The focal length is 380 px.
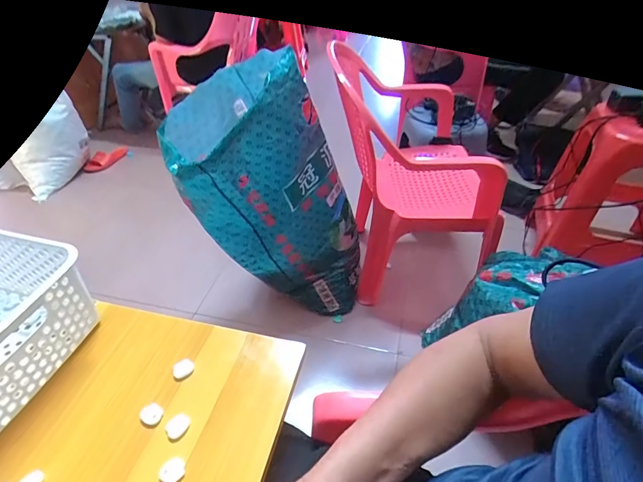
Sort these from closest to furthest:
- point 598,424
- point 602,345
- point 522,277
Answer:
point 598,424, point 602,345, point 522,277

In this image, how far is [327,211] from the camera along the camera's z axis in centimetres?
98.5

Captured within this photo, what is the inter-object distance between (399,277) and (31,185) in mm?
1557

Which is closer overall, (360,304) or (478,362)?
(478,362)

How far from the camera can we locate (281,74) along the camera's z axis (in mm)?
767

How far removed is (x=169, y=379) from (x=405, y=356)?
692mm

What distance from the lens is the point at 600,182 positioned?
966mm

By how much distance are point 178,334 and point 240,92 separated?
636mm

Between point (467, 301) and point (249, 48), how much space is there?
4.729ft

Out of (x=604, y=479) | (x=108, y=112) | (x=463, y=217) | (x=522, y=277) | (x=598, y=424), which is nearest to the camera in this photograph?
(x=604, y=479)

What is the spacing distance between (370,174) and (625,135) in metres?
0.70

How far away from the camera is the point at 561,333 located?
0.28 meters

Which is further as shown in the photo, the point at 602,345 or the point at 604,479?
the point at 602,345

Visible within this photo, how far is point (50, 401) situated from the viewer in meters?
0.42

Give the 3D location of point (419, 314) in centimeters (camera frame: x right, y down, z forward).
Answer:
(36.0, 26.9, 140.0)

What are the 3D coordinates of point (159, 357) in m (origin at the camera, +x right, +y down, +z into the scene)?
(-0.191, 0.138, 0.450)

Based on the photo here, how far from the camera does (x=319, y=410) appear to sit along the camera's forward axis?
423mm

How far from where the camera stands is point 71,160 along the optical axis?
1.68 m

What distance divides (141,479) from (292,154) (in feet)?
2.11

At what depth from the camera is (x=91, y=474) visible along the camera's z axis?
1.188 ft

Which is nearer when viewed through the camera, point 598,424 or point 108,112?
point 598,424

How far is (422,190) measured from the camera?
108.8cm

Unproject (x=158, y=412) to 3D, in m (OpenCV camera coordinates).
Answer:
(-0.172, 0.180, 0.401)
